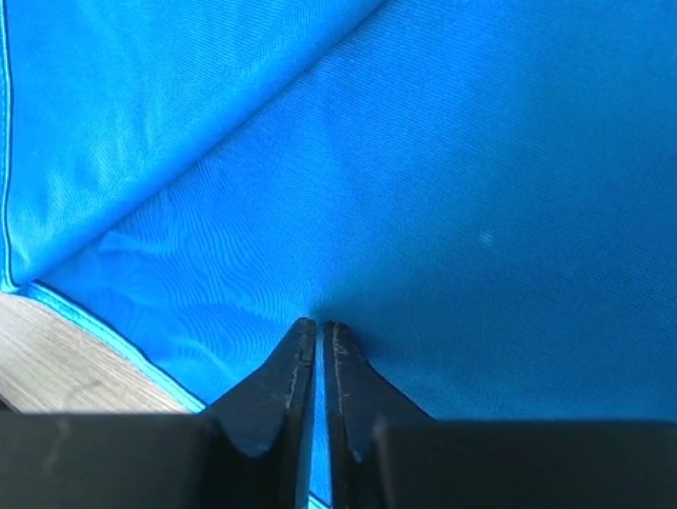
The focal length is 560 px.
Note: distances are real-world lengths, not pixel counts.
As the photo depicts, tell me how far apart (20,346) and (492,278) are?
320 mm

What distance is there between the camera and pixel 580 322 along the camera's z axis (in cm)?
10.7

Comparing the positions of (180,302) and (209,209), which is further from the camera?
(180,302)

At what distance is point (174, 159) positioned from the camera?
0.527 feet

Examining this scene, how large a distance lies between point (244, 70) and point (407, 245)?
0.057 meters

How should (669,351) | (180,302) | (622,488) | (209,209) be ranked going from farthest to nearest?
(180,302) > (209,209) > (669,351) > (622,488)

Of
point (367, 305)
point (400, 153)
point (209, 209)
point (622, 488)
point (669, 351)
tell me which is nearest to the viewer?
point (622, 488)

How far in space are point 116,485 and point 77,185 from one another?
0.178m

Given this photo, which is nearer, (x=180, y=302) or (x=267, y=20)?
(x=267, y=20)

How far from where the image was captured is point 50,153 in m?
0.193

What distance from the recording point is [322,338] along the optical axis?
0.491 feet

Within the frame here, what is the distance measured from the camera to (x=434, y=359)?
0.132 meters

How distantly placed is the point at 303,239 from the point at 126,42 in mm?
77

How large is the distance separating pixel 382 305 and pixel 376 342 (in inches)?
0.44

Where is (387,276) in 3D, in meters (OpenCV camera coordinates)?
(0.012, 0.005, 0.132)

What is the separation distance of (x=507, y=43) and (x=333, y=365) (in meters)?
0.069

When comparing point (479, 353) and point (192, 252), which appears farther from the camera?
point (192, 252)

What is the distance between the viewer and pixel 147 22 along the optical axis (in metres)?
0.149

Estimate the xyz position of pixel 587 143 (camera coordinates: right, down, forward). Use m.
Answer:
(0.042, -0.019, 0.096)

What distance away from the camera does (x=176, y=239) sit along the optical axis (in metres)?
0.176

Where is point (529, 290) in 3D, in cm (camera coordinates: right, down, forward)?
(3.8, 0.7, 11.2)

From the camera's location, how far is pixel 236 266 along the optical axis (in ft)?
0.537

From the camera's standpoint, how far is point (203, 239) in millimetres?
168
